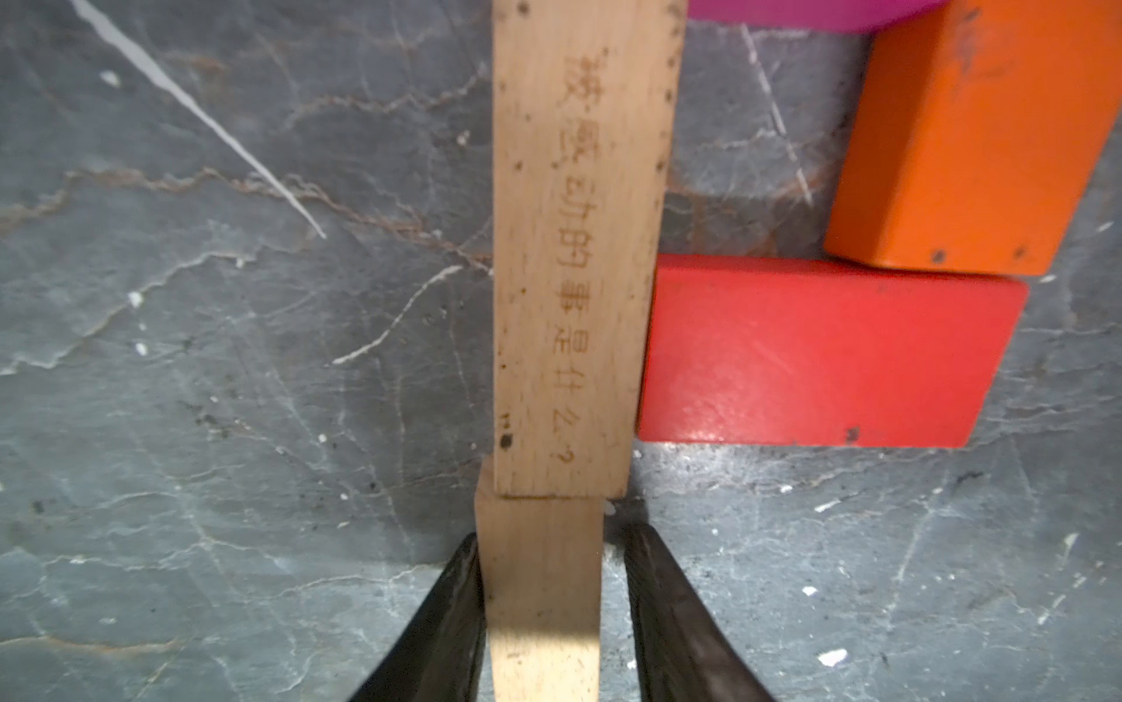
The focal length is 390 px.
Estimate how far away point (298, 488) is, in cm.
8.8
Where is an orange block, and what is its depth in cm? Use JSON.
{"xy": [991, 98], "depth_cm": 5.3}
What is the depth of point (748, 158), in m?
0.068
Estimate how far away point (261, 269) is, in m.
0.072
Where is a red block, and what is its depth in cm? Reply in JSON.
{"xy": [796, 352], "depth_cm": 6.4}
